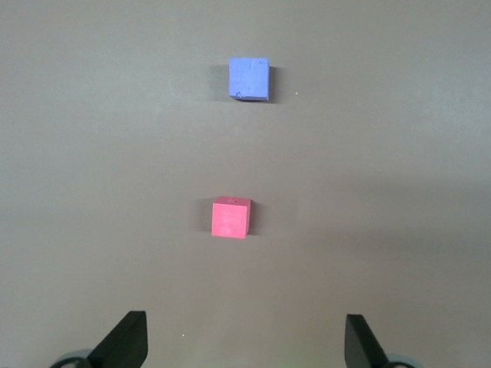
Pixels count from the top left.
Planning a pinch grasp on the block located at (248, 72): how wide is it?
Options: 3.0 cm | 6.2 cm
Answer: 6.2 cm
